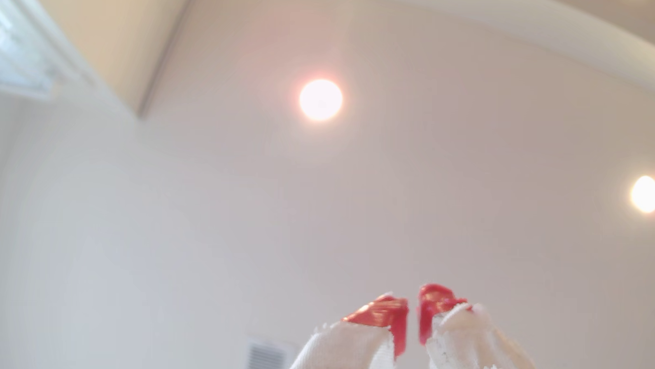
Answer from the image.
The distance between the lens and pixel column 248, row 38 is 41 in.
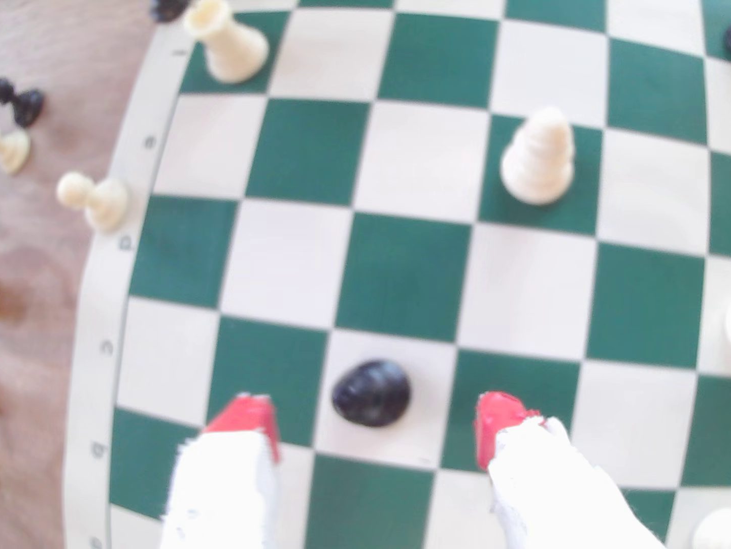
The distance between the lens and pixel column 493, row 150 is 7 in.
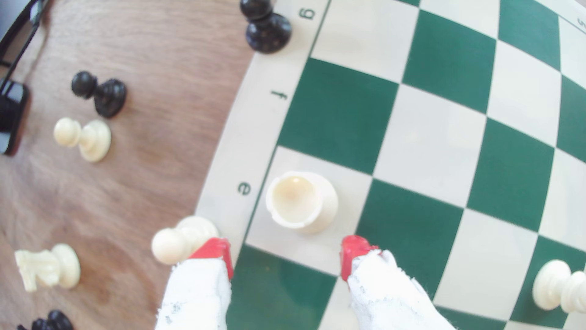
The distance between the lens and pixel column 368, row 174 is 5 in.
